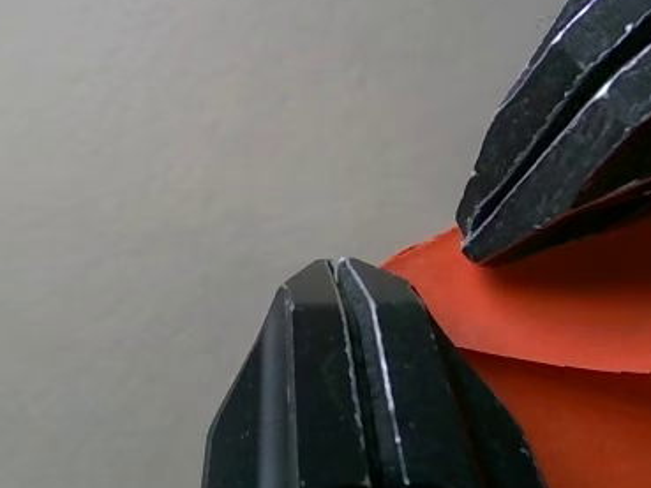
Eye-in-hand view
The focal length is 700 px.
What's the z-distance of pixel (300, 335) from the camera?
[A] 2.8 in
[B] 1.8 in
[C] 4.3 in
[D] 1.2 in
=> A
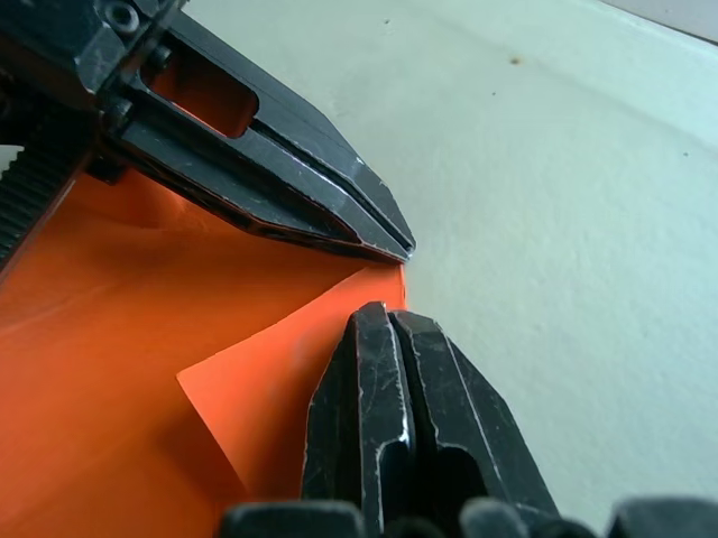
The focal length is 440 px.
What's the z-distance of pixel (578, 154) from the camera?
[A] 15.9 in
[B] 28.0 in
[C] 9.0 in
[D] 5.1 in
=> D
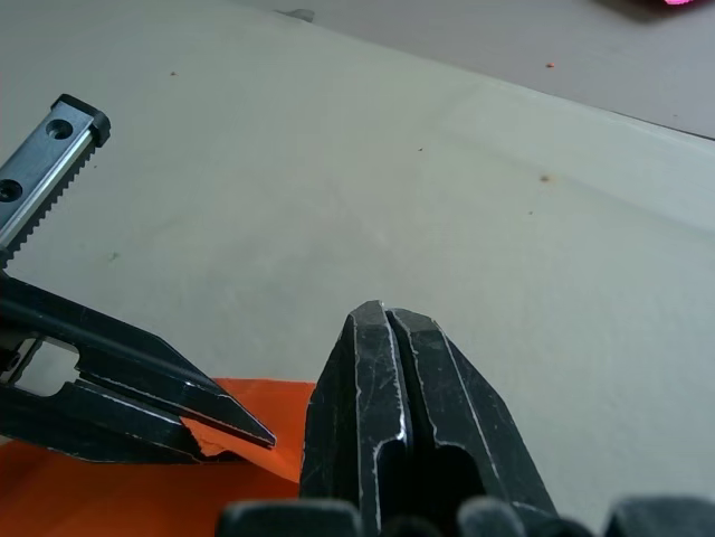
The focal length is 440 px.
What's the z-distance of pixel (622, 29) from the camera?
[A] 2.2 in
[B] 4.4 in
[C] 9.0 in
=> C
